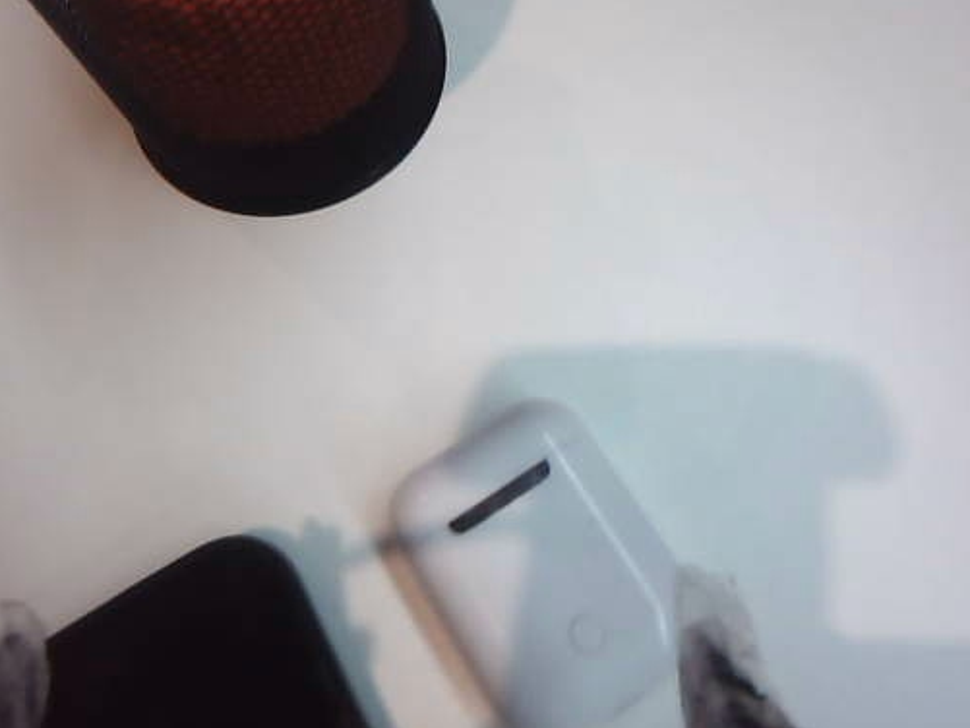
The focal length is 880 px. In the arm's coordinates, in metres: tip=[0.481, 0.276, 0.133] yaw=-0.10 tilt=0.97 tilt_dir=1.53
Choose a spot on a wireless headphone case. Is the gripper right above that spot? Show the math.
Wireless headphone case: at (541, 564)
Spot straight below the gripper: (435, 668)
Error right in the image ~ 0.022 m
Error up in the image ~ 0.018 m
Image right, in the arm's axes = (cos(yaw), sin(yaw)) = (cos(-0.10), sin(-0.10)) = (0.995, -0.100)
Image up, in the arm's axes = (-sin(yaw), cos(yaw)) = (0.100, 0.995)
Move = error right * image right + error up * image up = 0.022 * (0.995, -0.100) + 0.018 * (0.100, 0.995) = (0.024, 0.016) m
Target = tip + move = (0.481, 0.276) + (0.024, 0.016) = (0.505, 0.292) m
Distance to move = sqrt(0.024**2 + 0.016**2) = 0.029 m
Lined up (within 0.02 m)? 0.029 >= 0.02, so no
